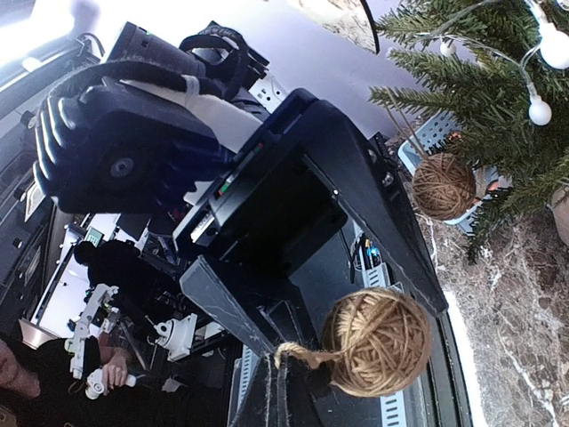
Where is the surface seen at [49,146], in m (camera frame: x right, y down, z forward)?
(-0.057, -0.017, 0.061)

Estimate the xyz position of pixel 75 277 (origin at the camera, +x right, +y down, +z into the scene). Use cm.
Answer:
(-223.3, 70.0, 282.4)

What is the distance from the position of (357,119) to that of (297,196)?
0.637 m

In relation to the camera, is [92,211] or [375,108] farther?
[375,108]

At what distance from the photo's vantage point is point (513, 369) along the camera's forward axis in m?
0.245

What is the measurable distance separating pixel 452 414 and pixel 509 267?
20.1 cm

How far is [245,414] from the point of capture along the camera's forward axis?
0.061m

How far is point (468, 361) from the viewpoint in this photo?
0.300 metres

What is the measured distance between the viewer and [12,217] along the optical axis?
11.728 feet

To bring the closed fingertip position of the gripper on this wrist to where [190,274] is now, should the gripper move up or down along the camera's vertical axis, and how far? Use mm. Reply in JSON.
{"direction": "up", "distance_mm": 26}

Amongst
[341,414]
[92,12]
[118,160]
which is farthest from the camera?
[92,12]

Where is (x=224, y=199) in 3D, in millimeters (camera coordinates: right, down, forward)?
(-22, -6, 130)

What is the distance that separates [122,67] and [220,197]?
72 mm

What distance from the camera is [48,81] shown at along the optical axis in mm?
500

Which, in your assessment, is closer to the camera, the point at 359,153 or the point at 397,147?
the point at 359,153

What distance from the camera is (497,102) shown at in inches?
6.47

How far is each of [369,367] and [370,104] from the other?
0.676m

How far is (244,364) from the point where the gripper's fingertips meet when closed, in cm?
65.6

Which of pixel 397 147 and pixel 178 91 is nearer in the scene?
pixel 178 91

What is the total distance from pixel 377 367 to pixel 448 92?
187mm

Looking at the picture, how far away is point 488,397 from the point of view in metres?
0.251

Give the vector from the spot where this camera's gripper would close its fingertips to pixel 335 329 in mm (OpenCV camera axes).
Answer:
(24, -5, 23)

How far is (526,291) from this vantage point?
0.280 m

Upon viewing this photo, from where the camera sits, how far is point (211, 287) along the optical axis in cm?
12.2

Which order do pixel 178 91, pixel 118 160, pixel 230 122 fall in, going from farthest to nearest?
pixel 230 122 > pixel 178 91 > pixel 118 160

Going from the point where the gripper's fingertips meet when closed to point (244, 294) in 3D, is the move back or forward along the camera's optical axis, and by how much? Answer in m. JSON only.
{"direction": "forward", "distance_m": 0.029}

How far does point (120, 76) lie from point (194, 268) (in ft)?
0.271
